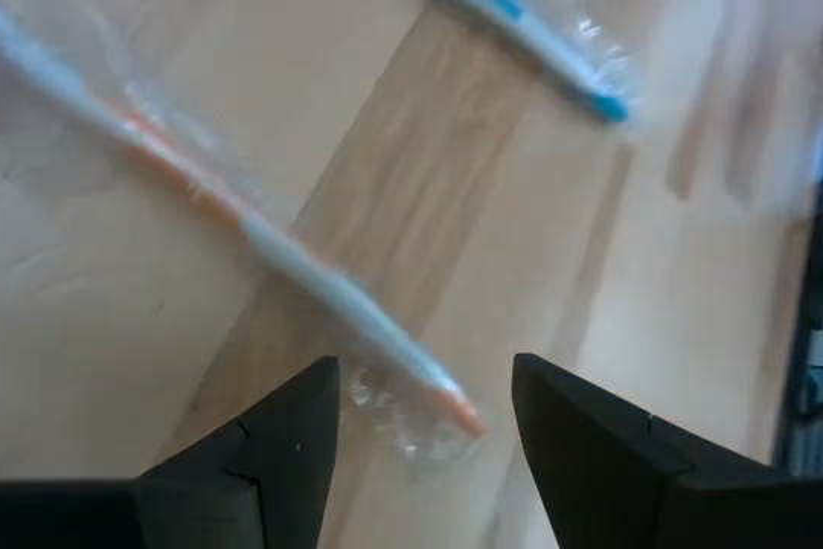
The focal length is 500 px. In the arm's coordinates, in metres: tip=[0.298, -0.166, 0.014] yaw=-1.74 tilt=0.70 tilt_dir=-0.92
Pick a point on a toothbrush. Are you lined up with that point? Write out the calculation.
Toothbrush: at (564, 52)
Spot straight below the gripper: (385, 363)
Offset right in the image ≈ 0.068 m
Offset up in the image ≈ 0.106 m
Image right, in the arm's axes = (cos(yaw), sin(yaw)) = (cos(-1.74), sin(-1.74)) = (-0.168, -0.986)
Image up, in the arm's axes = (-sin(yaw), cos(yaw)) = (0.986, -0.168)
Move = offset right × image right + offset up × image up = 0.068 × (-0.168, -0.986) + 0.106 × (0.986, -0.168) = (0.093, -0.085) m
Target = tip + move = (0.298, -0.166) + (0.093, -0.085) = (0.391, -0.251) m
Distance to move = √(0.093² + (-0.085)²) = 0.126 m
Lined up (within 0.02 m)? 0.126 ≥ 0.02, so no
